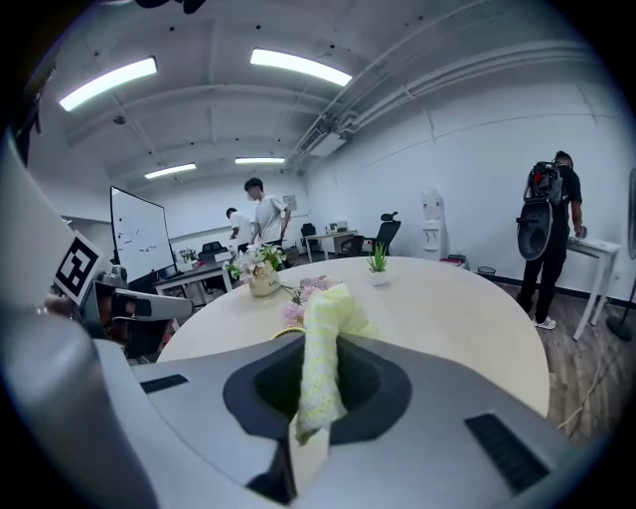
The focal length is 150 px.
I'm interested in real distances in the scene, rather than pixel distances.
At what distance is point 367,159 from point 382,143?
1.603ft

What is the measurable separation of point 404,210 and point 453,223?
2.918ft

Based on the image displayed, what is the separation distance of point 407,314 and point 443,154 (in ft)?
9.08

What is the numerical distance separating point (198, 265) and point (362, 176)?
3.56 meters

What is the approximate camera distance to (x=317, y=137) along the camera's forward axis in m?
2.86

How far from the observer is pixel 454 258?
5.953ft

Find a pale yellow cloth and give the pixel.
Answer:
[323,327]

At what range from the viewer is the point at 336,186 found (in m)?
3.95

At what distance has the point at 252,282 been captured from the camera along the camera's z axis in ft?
1.73

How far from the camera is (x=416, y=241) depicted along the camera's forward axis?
240.3 centimetres

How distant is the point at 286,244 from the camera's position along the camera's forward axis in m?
5.32

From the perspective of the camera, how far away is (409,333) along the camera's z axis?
24.3cm

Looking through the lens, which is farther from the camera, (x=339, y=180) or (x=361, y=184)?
(x=339, y=180)

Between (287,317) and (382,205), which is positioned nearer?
(287,317)

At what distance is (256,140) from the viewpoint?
3150 millimetres

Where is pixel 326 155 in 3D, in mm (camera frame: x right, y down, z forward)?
(149, -2863, 3656)

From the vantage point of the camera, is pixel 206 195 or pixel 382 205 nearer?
pixel 382 205

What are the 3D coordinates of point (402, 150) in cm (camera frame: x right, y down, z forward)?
(148.4, -197.6, 217.5)
